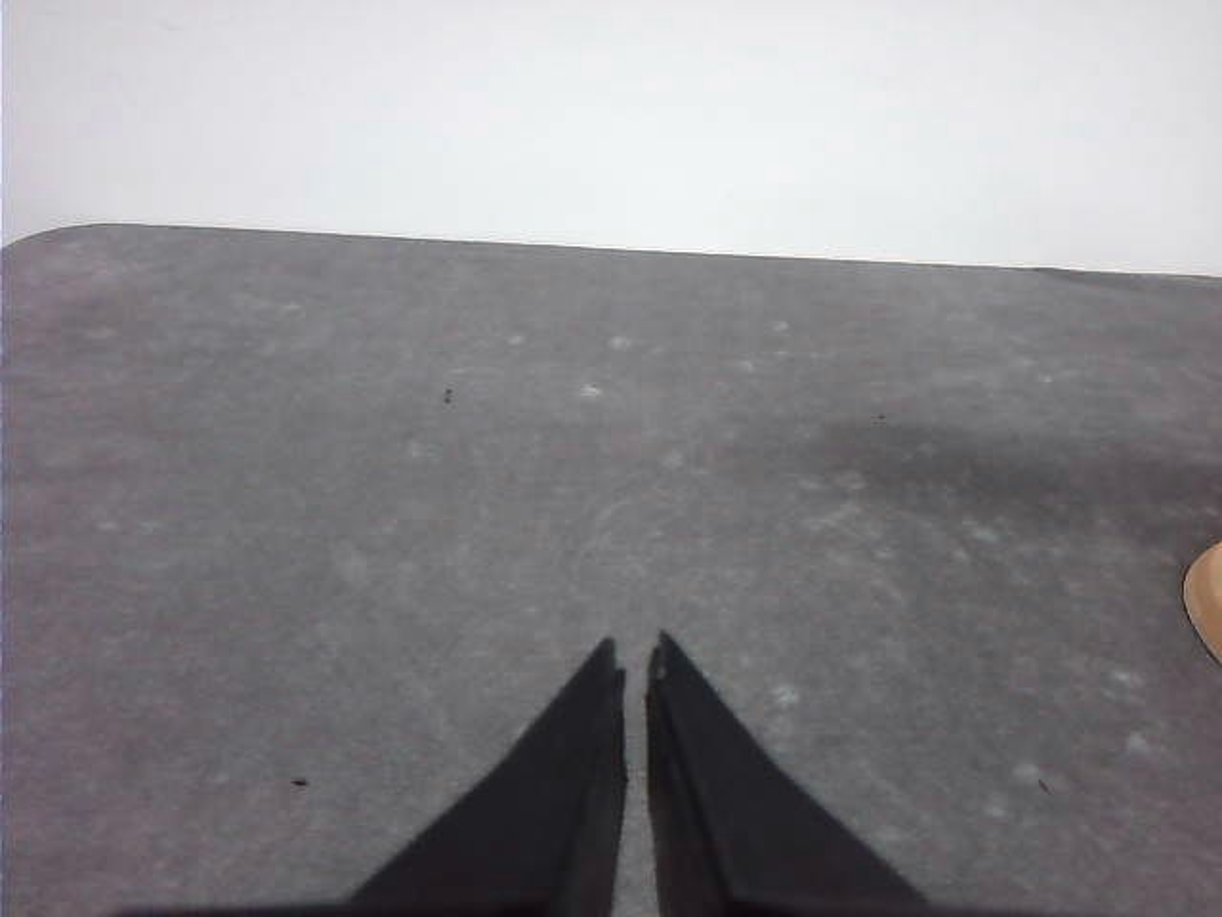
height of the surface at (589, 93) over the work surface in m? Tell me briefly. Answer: It's 0.118 m up.
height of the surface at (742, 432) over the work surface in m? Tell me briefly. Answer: It's 0.000 m up.
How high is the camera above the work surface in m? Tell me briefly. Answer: It's 0.212 m up.
